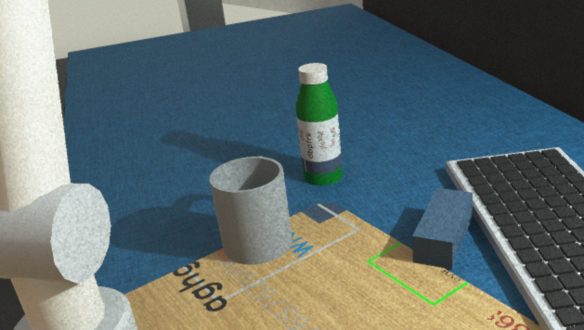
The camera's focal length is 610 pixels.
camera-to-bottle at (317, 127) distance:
66 cm
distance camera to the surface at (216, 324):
50 cm
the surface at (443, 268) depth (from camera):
53 cm
